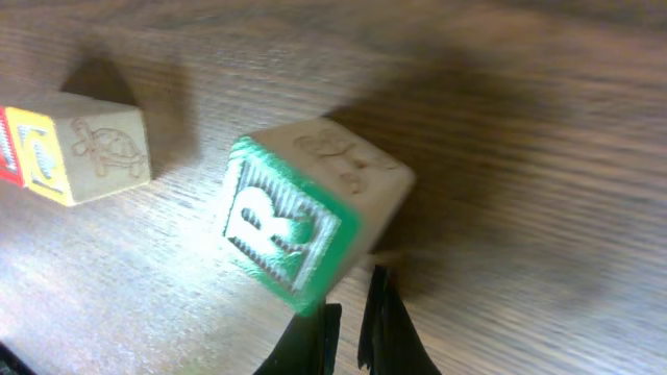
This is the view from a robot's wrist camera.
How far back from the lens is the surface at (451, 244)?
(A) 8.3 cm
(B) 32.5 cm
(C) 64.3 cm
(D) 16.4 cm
A
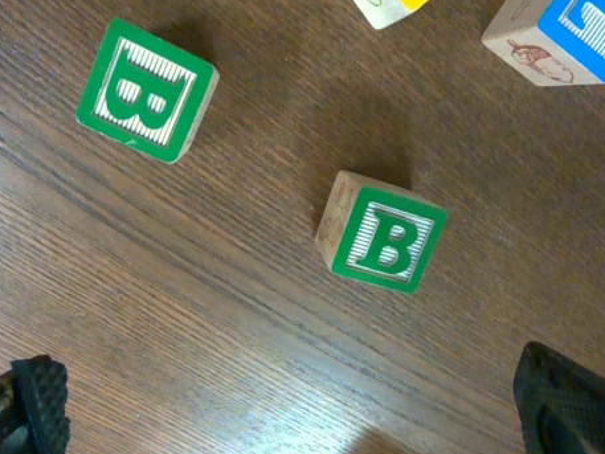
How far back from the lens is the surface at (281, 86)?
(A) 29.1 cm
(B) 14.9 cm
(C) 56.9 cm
B
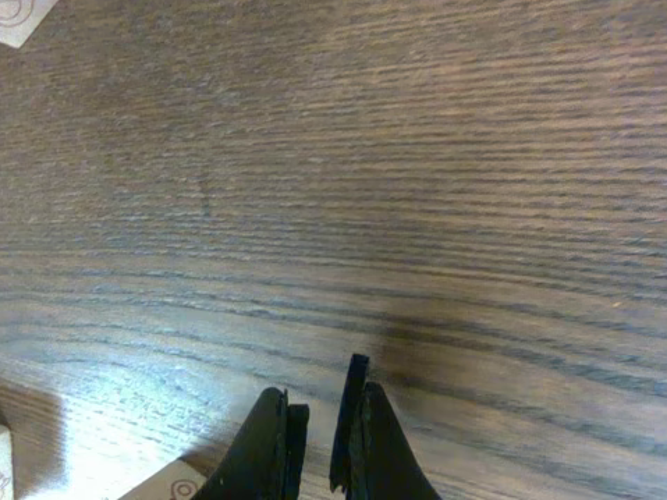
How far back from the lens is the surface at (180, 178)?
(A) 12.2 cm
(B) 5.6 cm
A
